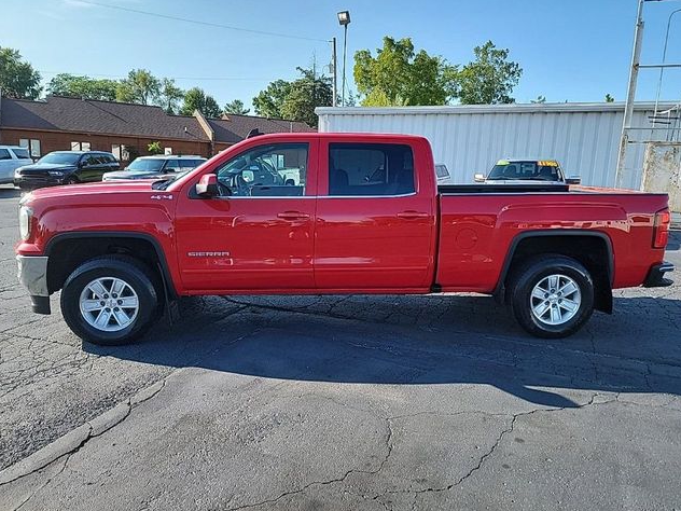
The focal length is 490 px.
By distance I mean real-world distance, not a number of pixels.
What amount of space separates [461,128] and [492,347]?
1308 cm

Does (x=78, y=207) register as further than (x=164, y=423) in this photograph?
Yes

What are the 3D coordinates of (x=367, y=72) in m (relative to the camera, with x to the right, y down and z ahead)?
(2.12, -14.09, 37.59)

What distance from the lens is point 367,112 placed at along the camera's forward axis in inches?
675

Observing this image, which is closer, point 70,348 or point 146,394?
point 146,394

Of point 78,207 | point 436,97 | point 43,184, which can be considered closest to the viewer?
point 78,207

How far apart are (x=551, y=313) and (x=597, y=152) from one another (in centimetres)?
1228

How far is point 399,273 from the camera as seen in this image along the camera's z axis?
4.73 m

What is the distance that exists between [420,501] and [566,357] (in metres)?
2.58

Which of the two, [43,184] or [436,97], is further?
[436,97]

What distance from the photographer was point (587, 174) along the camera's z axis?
1535 centimetres

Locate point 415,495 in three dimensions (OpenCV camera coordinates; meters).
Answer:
(0.39, 1.25, 2.55)

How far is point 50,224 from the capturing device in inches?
171

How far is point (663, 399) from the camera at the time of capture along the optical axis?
12.1 feet

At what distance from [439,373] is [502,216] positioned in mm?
1630

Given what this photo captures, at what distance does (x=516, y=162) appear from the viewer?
43.5ft

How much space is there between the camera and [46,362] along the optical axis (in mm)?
4155

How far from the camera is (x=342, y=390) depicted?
12.3 feet

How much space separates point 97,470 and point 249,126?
152 feet

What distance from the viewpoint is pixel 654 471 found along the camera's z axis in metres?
2.78

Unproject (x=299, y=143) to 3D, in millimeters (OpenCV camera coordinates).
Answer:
(-394, -1061, 4634)

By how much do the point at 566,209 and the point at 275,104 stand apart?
73.3 m

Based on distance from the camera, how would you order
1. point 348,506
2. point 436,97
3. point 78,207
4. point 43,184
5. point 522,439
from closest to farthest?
point 348,506 < point 522,439 < point 78,207 < point 43,184 < point 436,97
